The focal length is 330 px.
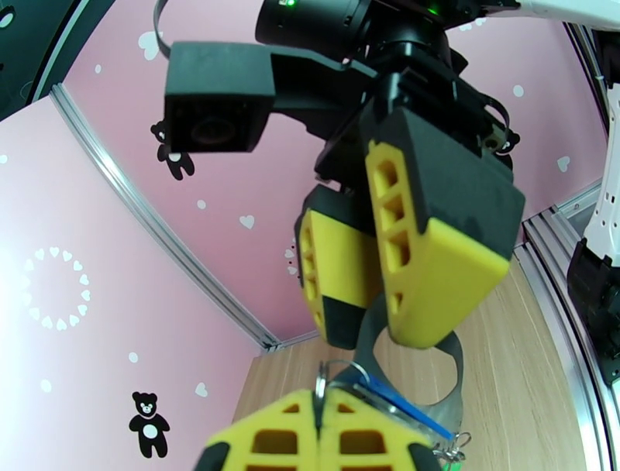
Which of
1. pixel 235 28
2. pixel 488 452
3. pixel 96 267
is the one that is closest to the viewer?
pixel 488 452

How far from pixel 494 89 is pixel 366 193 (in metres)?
0.49

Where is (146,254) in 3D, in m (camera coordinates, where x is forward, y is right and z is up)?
(0.712, -0.417, -0.027)

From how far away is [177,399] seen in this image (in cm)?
59.6

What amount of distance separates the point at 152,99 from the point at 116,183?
0.24 metres

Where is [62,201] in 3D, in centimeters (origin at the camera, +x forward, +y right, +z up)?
(55.2, -58.4, 9.5)

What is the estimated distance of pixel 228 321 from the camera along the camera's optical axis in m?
0.83

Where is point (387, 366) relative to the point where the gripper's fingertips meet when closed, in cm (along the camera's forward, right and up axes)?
(45.7, 12.4, -17.3)

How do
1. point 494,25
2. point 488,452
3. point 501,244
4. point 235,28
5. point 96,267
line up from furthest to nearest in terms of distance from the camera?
point 96,267 → point 235,28 → point 494,25 → point 488,452 → point 501,244

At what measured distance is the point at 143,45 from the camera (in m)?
0.51

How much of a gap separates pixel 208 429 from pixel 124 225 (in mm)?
522

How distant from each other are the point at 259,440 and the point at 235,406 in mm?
758

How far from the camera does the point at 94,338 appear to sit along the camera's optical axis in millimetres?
509

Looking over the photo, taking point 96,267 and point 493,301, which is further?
point 96,267

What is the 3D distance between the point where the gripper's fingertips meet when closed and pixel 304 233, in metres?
0.08

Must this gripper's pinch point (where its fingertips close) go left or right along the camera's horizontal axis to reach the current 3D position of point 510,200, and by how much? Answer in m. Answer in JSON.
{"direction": "right", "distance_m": 0.060}

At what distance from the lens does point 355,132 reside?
0.421ft

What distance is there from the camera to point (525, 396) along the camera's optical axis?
0.33 m

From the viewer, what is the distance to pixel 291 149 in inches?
23.70

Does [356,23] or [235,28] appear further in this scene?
[235,28]

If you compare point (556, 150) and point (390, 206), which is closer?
point (390, 206)

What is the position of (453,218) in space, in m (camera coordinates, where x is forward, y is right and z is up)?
(0.080, 0.036, 0.006)

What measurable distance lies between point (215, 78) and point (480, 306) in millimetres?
552

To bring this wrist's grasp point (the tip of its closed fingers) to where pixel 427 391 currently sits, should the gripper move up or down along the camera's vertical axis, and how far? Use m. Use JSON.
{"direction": "down", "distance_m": 0.185}

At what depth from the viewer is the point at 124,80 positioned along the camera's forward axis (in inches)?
22.00

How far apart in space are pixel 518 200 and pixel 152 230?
807 mm

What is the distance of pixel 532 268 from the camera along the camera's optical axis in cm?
50.0
